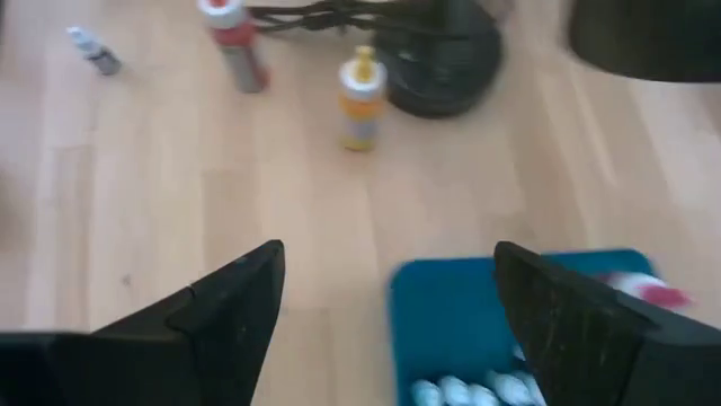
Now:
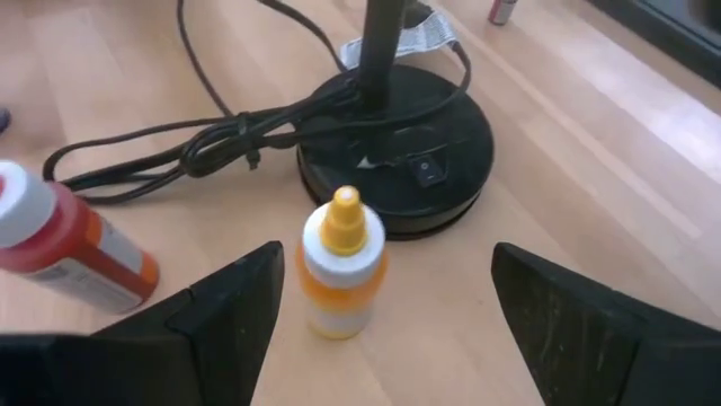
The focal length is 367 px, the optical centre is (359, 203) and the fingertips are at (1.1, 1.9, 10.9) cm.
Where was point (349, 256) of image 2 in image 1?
[364, 83]
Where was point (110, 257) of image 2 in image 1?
[252, 54]
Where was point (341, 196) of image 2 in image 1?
[364, 49]
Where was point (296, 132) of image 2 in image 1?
[374, 22]
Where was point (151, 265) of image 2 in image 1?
[268, 72]
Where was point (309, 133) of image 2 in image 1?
[381, 24]
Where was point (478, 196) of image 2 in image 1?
[472, 104]
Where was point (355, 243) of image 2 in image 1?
[368, 76]
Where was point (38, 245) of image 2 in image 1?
[230, 34]
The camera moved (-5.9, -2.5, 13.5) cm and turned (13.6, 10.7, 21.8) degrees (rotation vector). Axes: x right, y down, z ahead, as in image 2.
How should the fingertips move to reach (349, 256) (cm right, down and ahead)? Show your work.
In image 1: (364, 83)
Lens distortion: small
Corrected for the turn = (364, 83) rotated by (-13.6, -10.7, -21.8) degrees = (269, 190)
Shift in x = 269 - 349 = -80 px
Pixels from centre = 269 - 359 = -90 px
Depth = (focal length · move right - pixels from centre · move ahead) / shift = (367 · (-5.9) - (-90) · 13.5) / (-80) = (-2165.3 - (-1215)) / (-80) = -950.3 / (-80) = 11.9 cm
Right of the camera = (x - centre x) · depth / focal length = (349 - 359) · 11.9 / 367 = -0.3 cm
Down from the camera = (y - centre y) · depth / focal length = (256 - 203) · 11.9 / 367 = 1.7 cm
Offset = (right, down, depth) - fingertips = (-0.3, 1.7, 11.9) - (1.1, 1.9, 10.9) = (-1.4, -0.2, 1.0) cm
Would the fingertips close on that exact spot? maybe
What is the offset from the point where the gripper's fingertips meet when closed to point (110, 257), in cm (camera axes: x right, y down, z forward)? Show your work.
In image 1: (252, 54)
Lens distortion: small
Corrected for the turn = (252, 54) rotated by (-13.6, -10.7, -21.8) degrees = (147, 202)
Shift in y = 202 - 257 = -55 px
Pixels from centre = 202 - 203 = -1 px
Depth = (focal length · move down - pixels from centre · move ahead) / shift = (367 · (-2.5) - (-1) · 13.5) / (-55) = (-917.5 - (-13.5)) / (-55) = -904 / (-55) = 16.4 cm
Right of the camera ≈ -11.3 cm
Down from the camera ≈ 2.5 cm
Offset = (right, down, depth) - fingertips = (-11.3, 2.5, 16.4) - (1.1, 1.9, 10.9) = (-12.4, 0.6, 5.5) cm
Would the fingertips close on that exact spot? no
